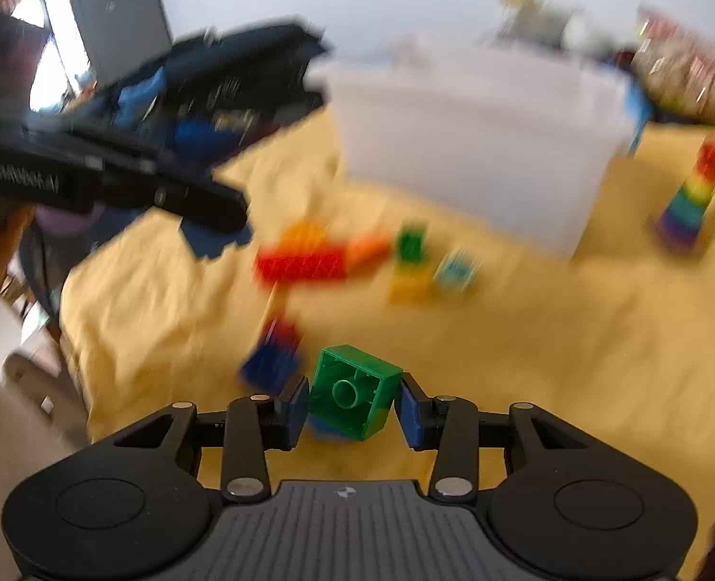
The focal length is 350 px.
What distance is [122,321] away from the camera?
0.27 meters

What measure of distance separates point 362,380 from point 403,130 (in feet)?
0.71

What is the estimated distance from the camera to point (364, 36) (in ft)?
2.85

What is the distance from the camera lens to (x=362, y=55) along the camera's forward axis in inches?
12.06

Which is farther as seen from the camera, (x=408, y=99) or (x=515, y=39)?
(x=515, y=39)

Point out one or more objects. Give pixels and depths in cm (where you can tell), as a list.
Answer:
- rainbow stacking tower [690,194]
- green brick [356,397]: 12.6 cm
- bin [475,137]: 22.8 cm

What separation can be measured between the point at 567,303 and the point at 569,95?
21.7 cm

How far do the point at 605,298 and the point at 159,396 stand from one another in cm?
34.1

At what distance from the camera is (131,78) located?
844 mm

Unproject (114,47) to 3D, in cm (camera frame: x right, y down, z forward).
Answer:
(-153.7, -156.9, 146.2)

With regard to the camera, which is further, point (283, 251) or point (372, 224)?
point (372, 224)

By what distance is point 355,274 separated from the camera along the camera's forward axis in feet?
0.92

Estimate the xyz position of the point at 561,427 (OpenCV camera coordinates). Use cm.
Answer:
(5.1, 3.4, 7.3)

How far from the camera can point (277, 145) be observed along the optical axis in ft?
1.47

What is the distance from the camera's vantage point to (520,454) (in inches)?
2.64

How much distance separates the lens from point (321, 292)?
27.2 cm

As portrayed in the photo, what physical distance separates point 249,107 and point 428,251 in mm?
935
